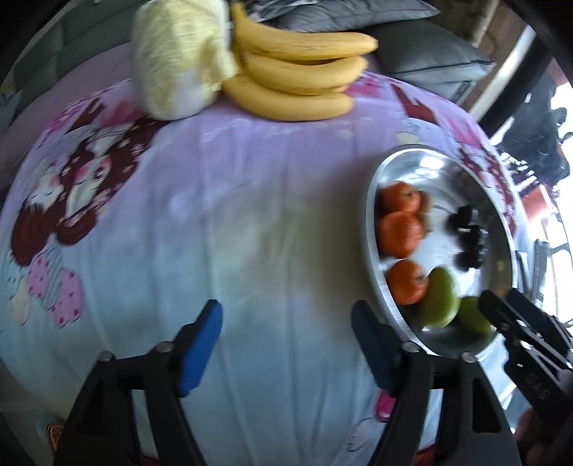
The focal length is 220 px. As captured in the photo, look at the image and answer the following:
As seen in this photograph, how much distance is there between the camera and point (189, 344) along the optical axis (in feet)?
0.23

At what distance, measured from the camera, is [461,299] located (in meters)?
0.17

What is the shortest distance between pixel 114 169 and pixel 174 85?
4.67 inches

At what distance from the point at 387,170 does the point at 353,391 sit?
0.20m

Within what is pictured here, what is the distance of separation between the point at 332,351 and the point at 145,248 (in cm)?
17.6

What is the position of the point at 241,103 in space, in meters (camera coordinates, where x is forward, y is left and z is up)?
(0.208, 0.050, 0.162)

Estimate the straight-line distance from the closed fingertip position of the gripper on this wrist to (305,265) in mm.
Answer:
49

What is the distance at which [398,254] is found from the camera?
16.3 cm

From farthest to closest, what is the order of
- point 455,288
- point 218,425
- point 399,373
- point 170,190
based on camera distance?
point 170,190, point 455,288, point 218,425, point 399,373

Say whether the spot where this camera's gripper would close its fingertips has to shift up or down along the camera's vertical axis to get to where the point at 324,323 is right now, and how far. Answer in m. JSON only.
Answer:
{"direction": "down", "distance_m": 0.023}

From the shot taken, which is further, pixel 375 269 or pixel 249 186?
pixel 249 186

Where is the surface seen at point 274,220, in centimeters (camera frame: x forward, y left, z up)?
(18.3, 1.0, 2.2)

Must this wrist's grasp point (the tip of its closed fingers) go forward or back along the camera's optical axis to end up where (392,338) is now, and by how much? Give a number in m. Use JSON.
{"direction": "back", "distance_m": 0.055}

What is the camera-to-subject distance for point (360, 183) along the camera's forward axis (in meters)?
0.20

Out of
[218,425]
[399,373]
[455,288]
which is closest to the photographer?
[399,373]

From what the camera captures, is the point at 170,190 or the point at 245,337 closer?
the point at 245,337

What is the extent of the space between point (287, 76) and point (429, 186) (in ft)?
0.67

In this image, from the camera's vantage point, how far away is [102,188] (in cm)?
18.0

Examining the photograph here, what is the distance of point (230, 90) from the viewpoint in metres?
0.20

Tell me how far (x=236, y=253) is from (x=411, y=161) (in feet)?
0.67

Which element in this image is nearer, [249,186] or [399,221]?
[399,221]

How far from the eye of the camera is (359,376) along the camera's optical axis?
0.467 feet

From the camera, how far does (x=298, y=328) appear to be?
0.506ft

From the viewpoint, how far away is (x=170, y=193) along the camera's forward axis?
18.3 cm

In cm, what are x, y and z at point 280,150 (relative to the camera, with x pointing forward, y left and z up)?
(21.0, 0.5, 9.9)

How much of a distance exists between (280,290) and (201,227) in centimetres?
8.4

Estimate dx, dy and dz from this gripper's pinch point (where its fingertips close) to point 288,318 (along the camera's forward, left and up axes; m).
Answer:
(0.026, -0.002, -0.019)
